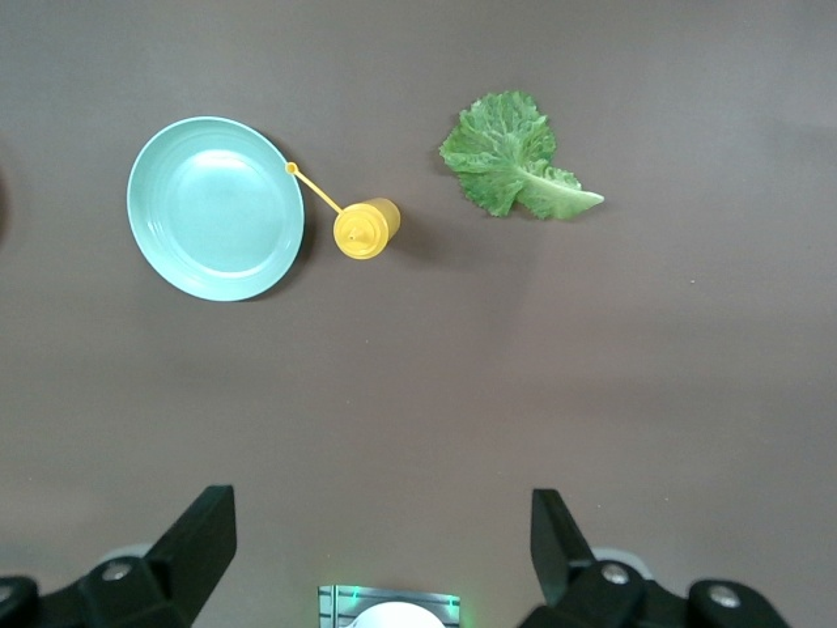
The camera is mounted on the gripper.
The span of the mint green plate from edge to edge is 7.7 in.
Along the camera's viewing axis, the mint green plate is 22.6 in out.
In camera coordinates, the lettuce leaf has a depth of 20.8 in.
